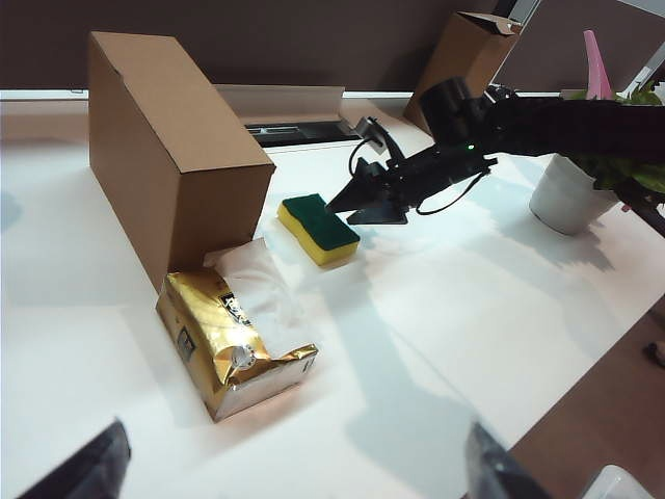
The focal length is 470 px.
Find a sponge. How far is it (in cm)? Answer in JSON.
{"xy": [319, 229], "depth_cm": 63.1}
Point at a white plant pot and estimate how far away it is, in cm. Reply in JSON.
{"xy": [567, 192], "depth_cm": 89.8}
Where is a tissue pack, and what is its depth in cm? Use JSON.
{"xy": [234, 344], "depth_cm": 41.5}
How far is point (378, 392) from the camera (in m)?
0.514
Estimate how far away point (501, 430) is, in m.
0.540
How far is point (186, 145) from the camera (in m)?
0.409
